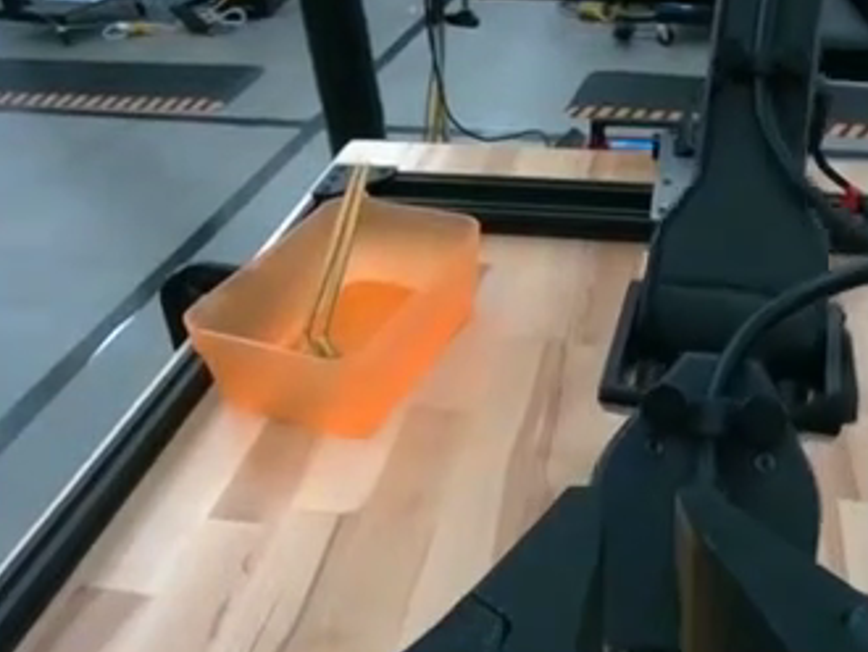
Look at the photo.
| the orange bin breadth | 20.8 centimetres |
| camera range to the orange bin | 52.8 centimetres |
